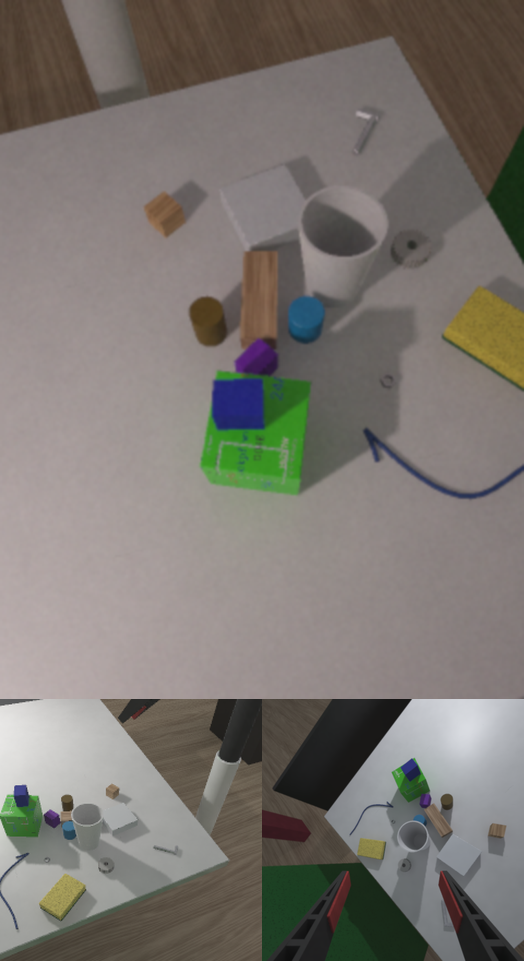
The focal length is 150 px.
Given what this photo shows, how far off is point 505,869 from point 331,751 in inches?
28.49

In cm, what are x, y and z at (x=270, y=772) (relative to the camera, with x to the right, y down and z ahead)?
(-174.9, -81.9, 209.8)

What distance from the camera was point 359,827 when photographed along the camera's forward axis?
1.865 ft

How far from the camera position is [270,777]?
2070 millimetres

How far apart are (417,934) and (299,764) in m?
1.140

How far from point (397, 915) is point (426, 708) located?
3.665 ft

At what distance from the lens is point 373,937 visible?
27.60 inches

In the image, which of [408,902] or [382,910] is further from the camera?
[382,910]

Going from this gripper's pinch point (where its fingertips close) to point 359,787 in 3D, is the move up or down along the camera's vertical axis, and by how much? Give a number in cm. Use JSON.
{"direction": "up", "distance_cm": 20.8}

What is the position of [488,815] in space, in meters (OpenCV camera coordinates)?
(0.265, -0.041, 0.408)

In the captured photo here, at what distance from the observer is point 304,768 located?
0.573m

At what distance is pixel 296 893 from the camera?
2.019 ft

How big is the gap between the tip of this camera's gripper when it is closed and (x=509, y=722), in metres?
0.585

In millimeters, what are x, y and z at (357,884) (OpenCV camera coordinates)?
(-234, 357, 961)

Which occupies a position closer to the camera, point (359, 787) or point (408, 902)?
point (408, 902)

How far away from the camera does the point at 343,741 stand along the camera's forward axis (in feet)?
2.004

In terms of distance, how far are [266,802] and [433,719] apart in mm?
2377

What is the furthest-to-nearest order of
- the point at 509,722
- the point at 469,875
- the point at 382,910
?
the point at 382,910 > the point at 509,722 > the point at 469,875

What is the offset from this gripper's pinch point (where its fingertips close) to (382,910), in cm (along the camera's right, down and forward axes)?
(-7.0, 46.7, 80.6)

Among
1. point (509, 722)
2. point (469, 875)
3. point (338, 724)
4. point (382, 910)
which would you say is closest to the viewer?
point (469, 875)

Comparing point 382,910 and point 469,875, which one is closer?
point 469,875

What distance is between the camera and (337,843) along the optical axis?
1.396 m

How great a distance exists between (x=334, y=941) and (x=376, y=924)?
27.3 centimetres

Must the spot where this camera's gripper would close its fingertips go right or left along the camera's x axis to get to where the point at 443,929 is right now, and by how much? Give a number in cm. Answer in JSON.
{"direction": "right", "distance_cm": 13.6}

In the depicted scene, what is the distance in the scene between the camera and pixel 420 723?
54.7cm

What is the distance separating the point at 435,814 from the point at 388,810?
0.172 metres

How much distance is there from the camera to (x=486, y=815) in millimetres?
410
